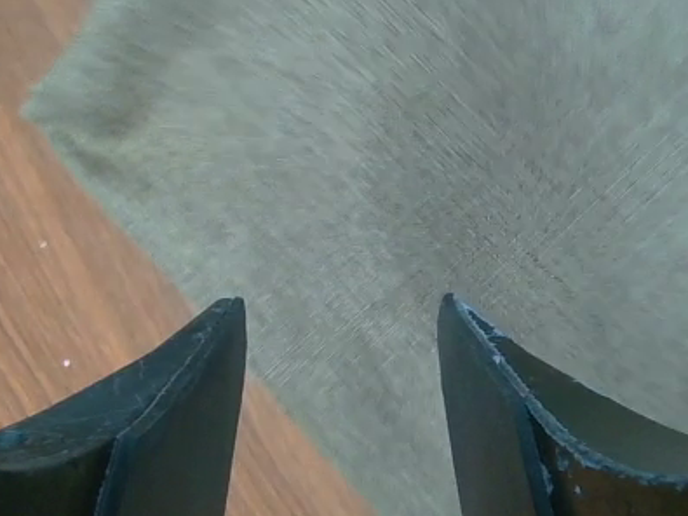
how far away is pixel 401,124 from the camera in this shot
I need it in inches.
8.3
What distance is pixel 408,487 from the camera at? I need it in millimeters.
240
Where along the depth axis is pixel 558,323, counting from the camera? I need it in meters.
0.211
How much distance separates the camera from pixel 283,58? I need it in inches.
8.5
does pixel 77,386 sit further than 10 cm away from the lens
Yep
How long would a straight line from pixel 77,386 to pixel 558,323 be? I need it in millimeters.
188
